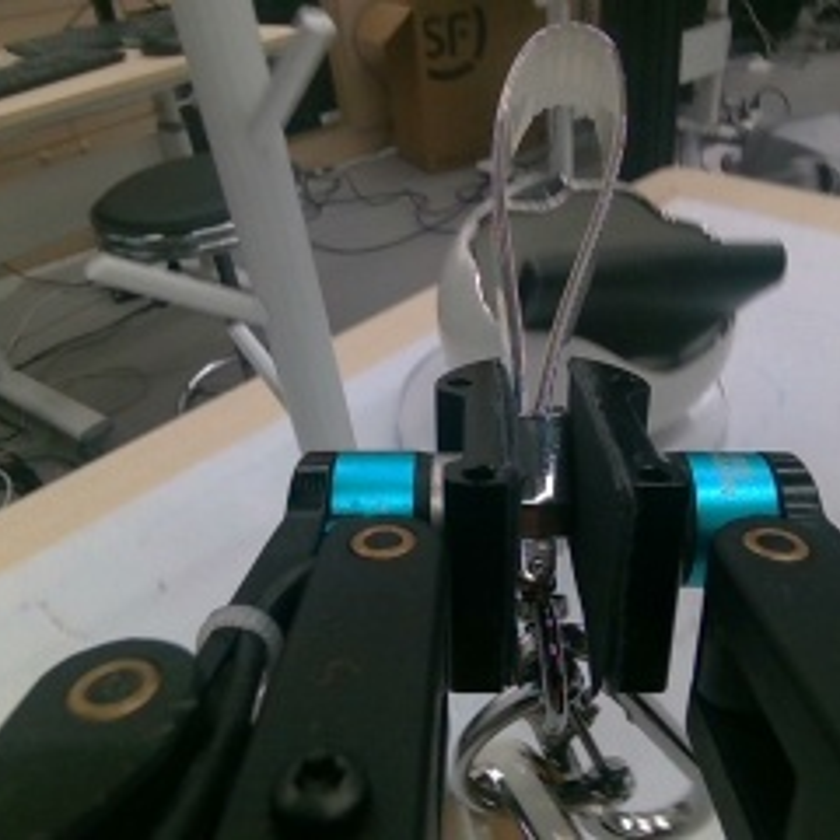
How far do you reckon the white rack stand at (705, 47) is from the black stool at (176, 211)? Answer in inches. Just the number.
82.2
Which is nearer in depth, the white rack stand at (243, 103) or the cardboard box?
white rack stand
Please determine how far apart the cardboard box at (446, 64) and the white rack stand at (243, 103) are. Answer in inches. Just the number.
100.0
